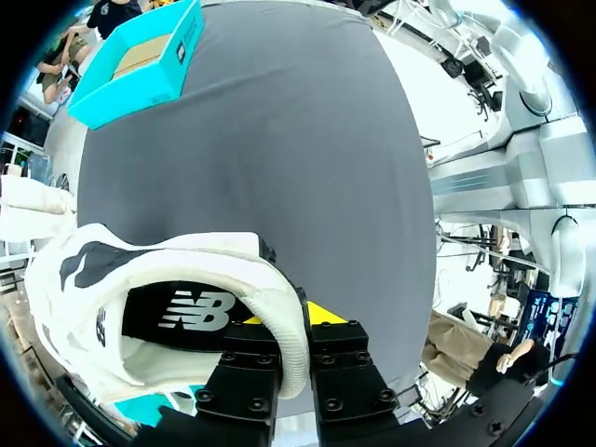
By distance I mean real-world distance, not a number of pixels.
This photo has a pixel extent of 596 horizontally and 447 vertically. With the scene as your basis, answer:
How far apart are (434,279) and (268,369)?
0.614 m

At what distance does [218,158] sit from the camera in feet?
1.139

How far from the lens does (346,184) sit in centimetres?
40.7

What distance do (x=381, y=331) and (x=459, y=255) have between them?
1844 mm

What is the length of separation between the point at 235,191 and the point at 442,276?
1.970 metres

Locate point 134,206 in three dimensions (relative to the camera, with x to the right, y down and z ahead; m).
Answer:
(-0.338, -0.046, 0.307)

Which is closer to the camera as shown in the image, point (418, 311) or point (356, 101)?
point (356, 101)

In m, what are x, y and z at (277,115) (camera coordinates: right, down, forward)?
(-0.041, -0.241, 0.371)

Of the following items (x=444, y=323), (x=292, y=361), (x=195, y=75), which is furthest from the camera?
(x=444, y=323)

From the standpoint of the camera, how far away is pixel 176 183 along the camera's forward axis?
32.9 centimetres

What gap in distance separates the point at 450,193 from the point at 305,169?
0.667 m

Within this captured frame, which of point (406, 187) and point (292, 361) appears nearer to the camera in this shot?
point (292, 361)

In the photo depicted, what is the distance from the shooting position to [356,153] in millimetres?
412

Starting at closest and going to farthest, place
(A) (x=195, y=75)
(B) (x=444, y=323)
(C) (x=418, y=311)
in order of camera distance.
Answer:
(A) (x=195, y=75)
(C) (x=418, y=311)
(B) (x=444, y=323)

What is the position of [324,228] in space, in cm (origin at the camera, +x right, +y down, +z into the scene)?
(5.7, 0.1, 39.6)

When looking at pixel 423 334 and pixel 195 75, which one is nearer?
pixel 195 75

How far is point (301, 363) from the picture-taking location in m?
0.071

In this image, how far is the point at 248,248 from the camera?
0.455 feet

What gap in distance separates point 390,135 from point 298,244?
0.375 meters

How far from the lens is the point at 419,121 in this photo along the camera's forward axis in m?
1.283

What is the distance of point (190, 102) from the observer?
1.072 ft

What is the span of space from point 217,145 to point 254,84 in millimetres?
179

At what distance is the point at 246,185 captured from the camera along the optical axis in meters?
0.361
